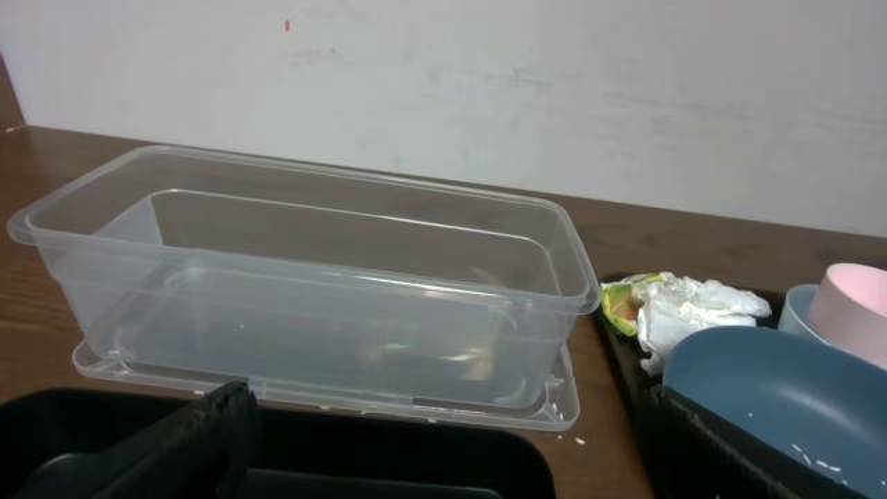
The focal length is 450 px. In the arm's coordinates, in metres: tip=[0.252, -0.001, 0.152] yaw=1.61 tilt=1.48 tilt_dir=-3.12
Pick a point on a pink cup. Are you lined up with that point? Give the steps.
Pink cup: at (848, 307)
Where the gripper would land if it went straight down: below the image
Error right in the image ≈ 0.297 m
Error up in the image ≈ 0.184 m
Image right, in the arm's axes = (cos(yaw), sin(yaw)) = (cos(1.61), sin(1.61)) = (-0.039, 0.999)
Image up, in the arm's axes = (-sin(yaw), cos(yaw)) = (-0.999, -0.039)
Move = error right × image right + error up × image up = 0.297 × (-0.039, 0.999) + 0.184 × (-0.999, -0.039) = (-0.195, 0.290) m
New position = tip + move = (0.252, -0.001) + (-0.195, 0.290) = (0.057, 0.289) m
Distance to move = √((-0.195)² + 0.290²) = 0.349 m
Lined up (within 0.02 m)? 0.349 ≥ 0.02, so no
